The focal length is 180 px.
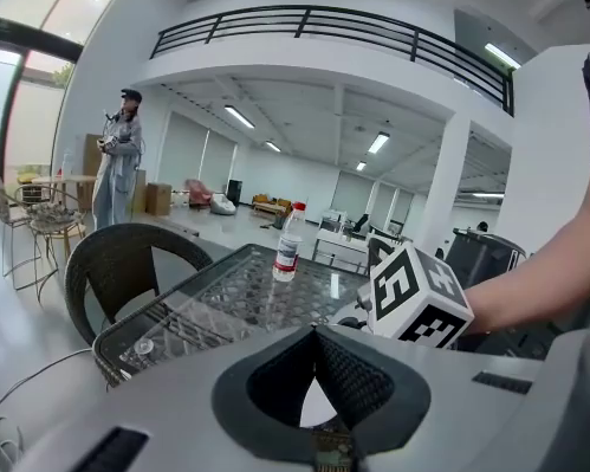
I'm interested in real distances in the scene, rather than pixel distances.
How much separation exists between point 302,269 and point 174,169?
5094 millimetres

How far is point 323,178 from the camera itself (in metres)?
5.97

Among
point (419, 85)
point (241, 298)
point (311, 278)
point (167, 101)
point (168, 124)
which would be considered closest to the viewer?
point (241, 298)

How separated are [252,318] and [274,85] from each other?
335.7 centimetres

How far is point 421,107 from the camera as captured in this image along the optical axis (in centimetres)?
171.9

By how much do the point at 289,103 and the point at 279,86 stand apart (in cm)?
58.6

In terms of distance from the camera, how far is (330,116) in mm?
3076

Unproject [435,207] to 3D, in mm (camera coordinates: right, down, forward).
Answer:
(1506, -316, 1585)

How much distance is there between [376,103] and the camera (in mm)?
2125

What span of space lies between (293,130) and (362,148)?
1.90 m

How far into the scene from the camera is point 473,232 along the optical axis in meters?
1.05

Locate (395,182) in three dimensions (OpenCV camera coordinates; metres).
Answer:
(3.448, -1.872, 5.499)

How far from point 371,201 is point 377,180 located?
773mm

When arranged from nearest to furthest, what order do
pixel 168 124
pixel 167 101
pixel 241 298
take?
pixel 241 298
pixel 167 101
pixel 168 124

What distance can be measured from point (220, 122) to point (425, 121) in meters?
5.39

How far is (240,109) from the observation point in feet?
11.95

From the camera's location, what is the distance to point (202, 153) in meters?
4.90

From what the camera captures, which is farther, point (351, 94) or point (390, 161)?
point (390, 161)

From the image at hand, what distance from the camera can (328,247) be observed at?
1.96 meters

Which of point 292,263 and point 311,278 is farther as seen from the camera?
point 311,278

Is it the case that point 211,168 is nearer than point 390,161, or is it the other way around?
point 390,161

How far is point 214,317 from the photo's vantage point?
317 millimetres

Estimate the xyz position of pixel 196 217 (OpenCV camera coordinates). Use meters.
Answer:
(-2.436, -0.471, 4.185)
